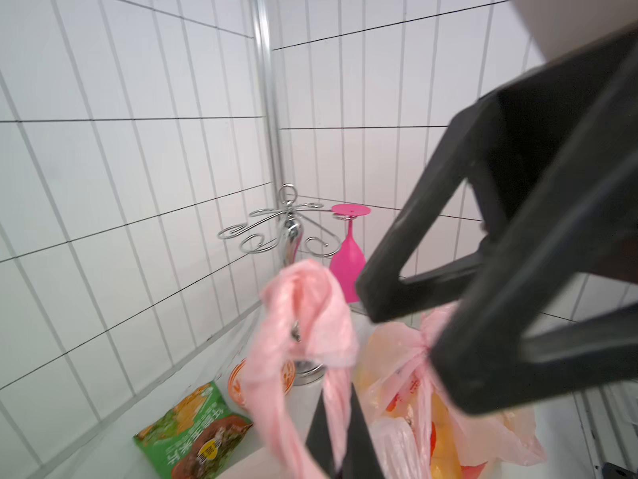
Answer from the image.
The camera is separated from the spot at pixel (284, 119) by 0.698 meters.
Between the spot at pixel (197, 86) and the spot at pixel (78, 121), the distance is 0.213 meters.
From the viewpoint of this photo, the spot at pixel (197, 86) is 0.548 meters away.
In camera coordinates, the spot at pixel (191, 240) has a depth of 0.595 meters.
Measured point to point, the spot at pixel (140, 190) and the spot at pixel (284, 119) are 0.370 meters apart.
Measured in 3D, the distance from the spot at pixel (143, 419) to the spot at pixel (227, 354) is 0.164 meters.
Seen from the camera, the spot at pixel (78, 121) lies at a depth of 0.417 meters.
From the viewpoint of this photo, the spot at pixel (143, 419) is 0.468 meters away.
